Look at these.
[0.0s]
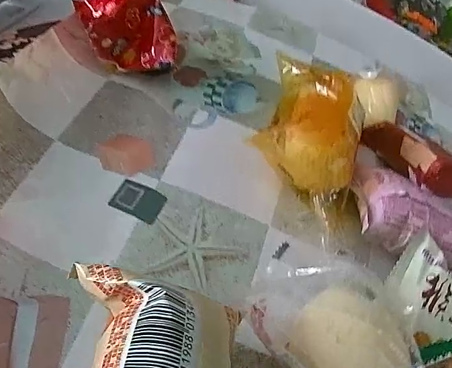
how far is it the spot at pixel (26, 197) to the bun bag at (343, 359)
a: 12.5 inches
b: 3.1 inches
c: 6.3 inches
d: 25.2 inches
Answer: c
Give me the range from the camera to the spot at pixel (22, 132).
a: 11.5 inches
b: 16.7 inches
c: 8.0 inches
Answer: c
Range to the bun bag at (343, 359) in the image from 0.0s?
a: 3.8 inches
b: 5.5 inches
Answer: b
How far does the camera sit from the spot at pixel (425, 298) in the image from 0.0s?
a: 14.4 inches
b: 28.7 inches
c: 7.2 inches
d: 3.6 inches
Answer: c
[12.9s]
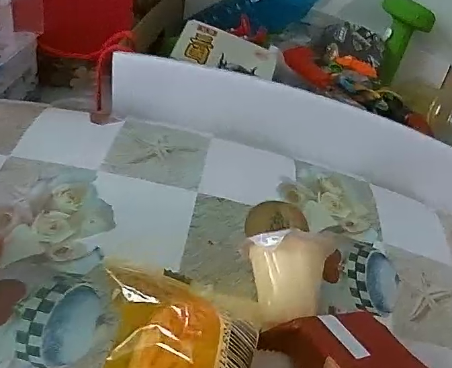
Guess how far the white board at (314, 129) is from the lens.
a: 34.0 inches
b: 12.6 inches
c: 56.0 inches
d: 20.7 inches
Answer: b
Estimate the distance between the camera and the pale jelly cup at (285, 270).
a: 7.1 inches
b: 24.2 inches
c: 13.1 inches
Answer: a
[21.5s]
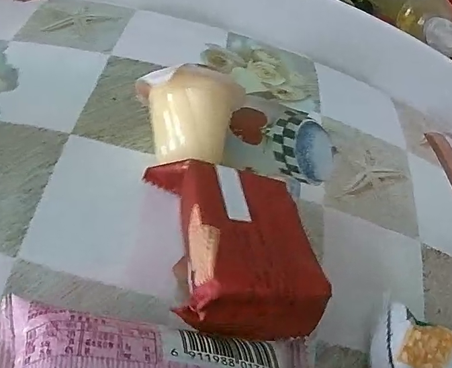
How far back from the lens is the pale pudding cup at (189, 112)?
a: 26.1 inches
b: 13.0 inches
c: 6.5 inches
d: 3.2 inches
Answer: c
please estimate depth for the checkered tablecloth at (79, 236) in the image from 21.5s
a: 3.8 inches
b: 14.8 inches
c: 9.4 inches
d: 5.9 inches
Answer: d
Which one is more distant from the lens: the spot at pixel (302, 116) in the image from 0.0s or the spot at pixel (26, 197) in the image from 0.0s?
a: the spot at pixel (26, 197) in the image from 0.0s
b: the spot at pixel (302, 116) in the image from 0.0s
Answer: b
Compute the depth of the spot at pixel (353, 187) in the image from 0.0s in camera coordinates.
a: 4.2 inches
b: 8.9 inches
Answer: b
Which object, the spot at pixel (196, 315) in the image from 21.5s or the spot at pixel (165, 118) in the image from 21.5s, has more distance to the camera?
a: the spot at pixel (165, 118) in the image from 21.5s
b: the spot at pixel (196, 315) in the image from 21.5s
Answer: a
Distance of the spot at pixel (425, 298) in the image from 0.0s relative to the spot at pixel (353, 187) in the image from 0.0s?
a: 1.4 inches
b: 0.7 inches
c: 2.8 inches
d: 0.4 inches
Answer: c
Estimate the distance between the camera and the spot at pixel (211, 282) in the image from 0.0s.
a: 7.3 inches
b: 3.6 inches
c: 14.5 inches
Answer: a
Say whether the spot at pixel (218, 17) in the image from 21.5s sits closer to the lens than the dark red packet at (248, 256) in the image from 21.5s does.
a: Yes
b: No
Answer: b
